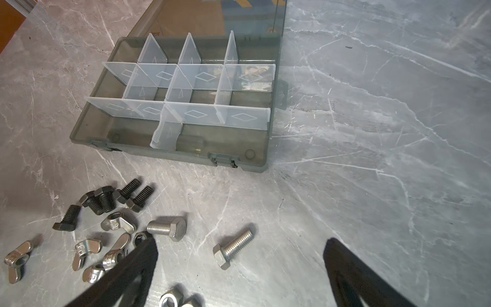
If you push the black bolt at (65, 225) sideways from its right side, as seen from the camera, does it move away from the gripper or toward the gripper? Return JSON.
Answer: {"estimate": "away from the gripper"}
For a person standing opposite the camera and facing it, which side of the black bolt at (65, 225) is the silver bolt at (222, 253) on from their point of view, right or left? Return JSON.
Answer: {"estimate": "left"}
